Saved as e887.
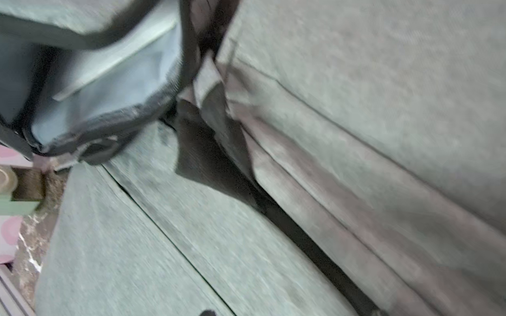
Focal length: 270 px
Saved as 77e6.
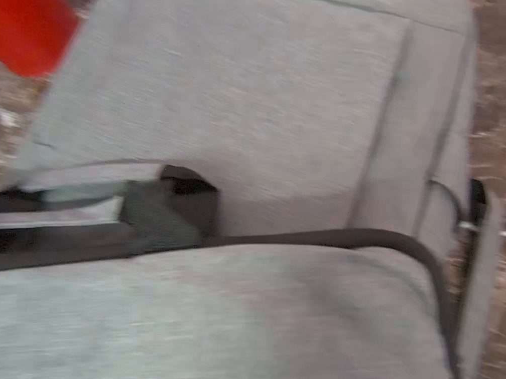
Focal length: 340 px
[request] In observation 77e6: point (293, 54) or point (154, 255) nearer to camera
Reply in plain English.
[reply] Point (154, 255) sits closer.
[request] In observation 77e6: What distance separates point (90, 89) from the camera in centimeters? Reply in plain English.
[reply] I'd say 28.1 cm.
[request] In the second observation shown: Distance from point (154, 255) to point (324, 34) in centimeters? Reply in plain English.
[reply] 19.8 cm or so.
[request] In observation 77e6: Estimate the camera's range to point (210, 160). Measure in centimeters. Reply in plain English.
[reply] Roughly 24.3 cm from the viewpoint.
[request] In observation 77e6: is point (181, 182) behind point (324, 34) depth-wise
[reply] no
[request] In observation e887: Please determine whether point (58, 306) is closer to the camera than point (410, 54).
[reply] no
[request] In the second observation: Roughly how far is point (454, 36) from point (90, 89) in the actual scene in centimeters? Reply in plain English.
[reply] Somewhere around 28.1 cm.
